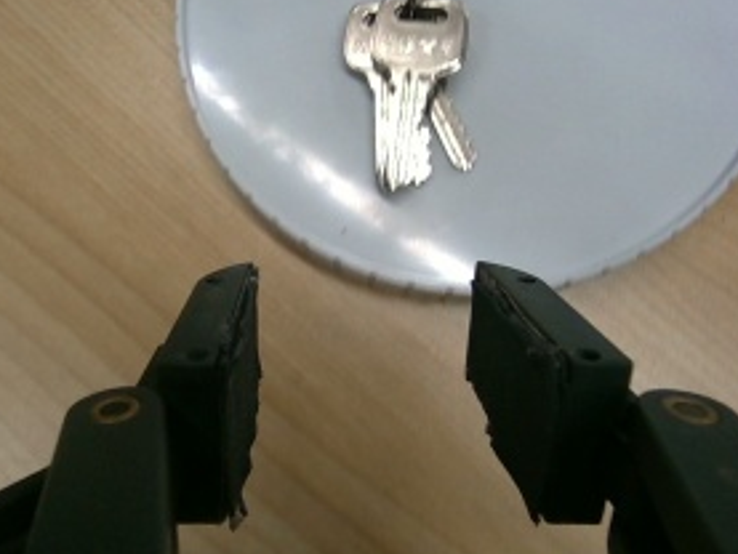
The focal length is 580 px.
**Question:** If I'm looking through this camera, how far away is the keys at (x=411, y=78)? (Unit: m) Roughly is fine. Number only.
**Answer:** 0.16

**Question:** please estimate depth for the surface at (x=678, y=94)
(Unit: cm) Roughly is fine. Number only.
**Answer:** 17

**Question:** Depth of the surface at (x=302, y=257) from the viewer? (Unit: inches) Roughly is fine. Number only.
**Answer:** 7

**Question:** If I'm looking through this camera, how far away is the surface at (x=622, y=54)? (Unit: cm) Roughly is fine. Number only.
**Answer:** 17

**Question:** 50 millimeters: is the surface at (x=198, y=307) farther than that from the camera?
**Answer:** yep

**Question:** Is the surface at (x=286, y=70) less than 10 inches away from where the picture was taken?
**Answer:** yep

